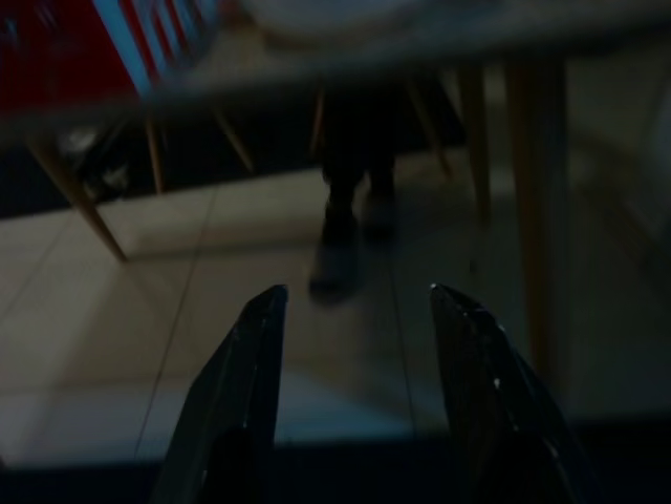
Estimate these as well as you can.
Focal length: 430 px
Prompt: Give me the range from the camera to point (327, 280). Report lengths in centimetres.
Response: Looks like 106.2 cm.

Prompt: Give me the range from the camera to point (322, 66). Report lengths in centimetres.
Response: Looks like 30.3 cm.

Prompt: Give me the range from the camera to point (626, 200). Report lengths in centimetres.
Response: Looks like 99.3 cm.

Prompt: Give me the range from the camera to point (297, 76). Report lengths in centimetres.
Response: Looks like 30.7 cm.

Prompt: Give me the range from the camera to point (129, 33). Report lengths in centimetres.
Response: Looks like 32.7 cm.

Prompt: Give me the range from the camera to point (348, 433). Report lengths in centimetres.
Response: Looks like 83.0 cm.

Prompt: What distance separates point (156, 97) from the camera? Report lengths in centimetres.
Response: I'd estimate 32.7 cm.

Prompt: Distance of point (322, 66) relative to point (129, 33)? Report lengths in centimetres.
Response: It comes to 15.6 cm.

